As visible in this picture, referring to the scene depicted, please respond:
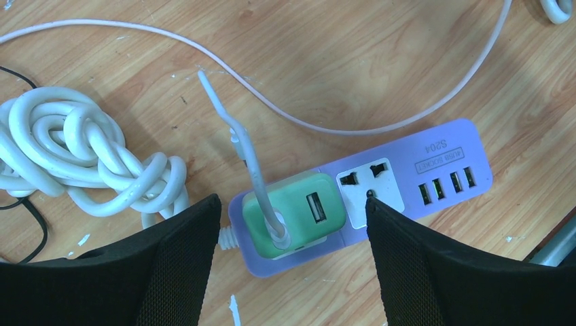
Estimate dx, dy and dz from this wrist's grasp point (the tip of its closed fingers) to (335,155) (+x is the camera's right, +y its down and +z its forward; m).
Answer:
(0.029, -0.025, 0.049)

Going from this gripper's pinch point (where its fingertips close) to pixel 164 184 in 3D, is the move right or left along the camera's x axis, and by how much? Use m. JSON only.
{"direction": "left", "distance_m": 0.067}

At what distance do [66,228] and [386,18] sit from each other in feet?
0.825

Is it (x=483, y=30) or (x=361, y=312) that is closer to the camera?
(x=361, y=312)

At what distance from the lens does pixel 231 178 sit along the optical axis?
190 millimetres

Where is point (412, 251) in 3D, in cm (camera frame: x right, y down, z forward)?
(3.6, 2.6, 8.9)

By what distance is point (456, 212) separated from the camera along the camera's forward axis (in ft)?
0.682

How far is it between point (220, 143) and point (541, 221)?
0.240m

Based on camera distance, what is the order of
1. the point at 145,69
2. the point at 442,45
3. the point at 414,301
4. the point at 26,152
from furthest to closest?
the point at 442,45 > the point at 145,69 > the point at 26,152 > the point at 414,301

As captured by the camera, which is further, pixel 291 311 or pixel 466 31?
pixel 466 31

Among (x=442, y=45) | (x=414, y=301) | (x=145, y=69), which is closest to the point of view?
(x=414, y=301)

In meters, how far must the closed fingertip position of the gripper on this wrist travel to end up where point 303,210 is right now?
0.031

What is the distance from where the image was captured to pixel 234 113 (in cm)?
19.2

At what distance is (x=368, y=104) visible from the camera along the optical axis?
203mm

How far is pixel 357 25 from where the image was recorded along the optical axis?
20.5 cm

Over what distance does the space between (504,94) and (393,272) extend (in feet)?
0.616

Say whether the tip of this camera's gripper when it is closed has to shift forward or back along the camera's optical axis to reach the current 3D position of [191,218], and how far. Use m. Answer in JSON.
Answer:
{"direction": "back", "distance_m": 0.039}

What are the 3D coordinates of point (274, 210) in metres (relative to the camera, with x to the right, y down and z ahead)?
(-0.007, 0.017, 0.115)

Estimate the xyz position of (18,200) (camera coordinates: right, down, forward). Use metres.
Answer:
(-0.163, 0.021, 0.172)

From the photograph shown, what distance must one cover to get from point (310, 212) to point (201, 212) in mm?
45

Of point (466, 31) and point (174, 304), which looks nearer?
point (174, 304)

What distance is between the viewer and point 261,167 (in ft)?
0.631

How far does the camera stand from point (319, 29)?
202mm

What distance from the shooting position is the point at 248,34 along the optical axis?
195mm

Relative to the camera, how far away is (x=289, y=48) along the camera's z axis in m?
0.198

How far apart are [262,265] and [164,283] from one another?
3.09 inches

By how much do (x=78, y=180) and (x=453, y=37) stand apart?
0.847 feet
